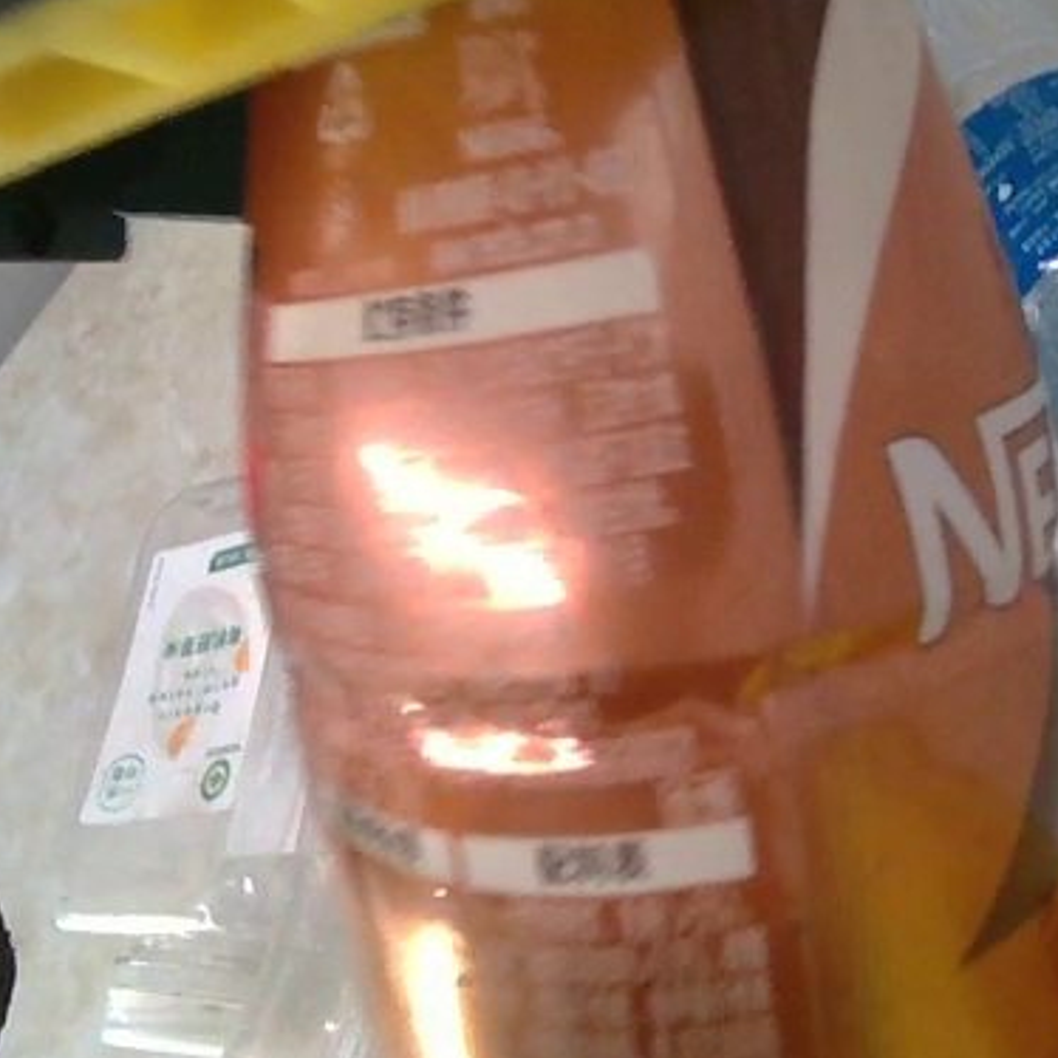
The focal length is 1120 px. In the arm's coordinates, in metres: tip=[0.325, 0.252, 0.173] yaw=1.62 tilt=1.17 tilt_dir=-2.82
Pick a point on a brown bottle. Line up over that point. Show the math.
Brown bottle: pixel (652, 516)
Going straight down, the gripper lands at: (551, 921)
Gap right in the image ≈ 0.029 m
Gap up in the image ≈ 0.008 m
Image right, in the arm's axes = (cos(yaw), sin(yaw)) = (cos(1.62), sin(1.62)) = (-0.049, 0.999)
Image up, in the arm's axes = (-sin(yaw), cos(yaw)) = (-0.999, -0.049)
Move = gap right * image right + gap up * image up = 0.029 * (-0.049, 0.999) + 0.008 * (-0.999, -0.049) = (-0.009, 0.029) m
Target = tip + move = (0.325, 0.252) + (-0.009, 0.029) = (0.316, 0.281) m
Distance to move = sqrt((-0.009)^2 + 0.029^2) = 0.030 m
Lined up to begin with (within 0.02 m)? 0.030 >= 0.02, so no
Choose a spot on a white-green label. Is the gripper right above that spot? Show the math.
White-green label: pixel (182, 717)
Going straight down, the gripper lands at: (551, 921)
Gap right in the image ≈ -0.185 m
Gap up in the image ≈ 0.109 m
Image right, in the arm's axes = (cos(yaw), sin(yaw)) = (cos(1.62), sin(1.62)) = (-0.049, 0.999)
Image up, in the arm's axes = (-sin(yaw), cos(yaw)) = (-0.999, -0.049)
Move = gap right * image right + gap up * image up = -0.185 * (-0.049, 0.999) + 0.109 * (-0.999, -0.049) = (-0.100, -0.190) m
Target = tip + move = (0.325, 0.252) + (-0.100, -0.190) = (0.225, 0.062) m
Distance to move = sqrt((-0.100)^2 + (-0.190)^2) = 0.215 m
Lined up (within 0.02 m)? 0.215 >= 0.02, so no
